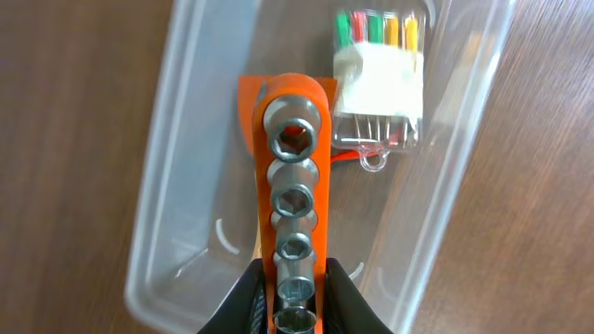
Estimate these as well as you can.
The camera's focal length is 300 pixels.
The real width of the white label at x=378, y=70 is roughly 67 millimetres.
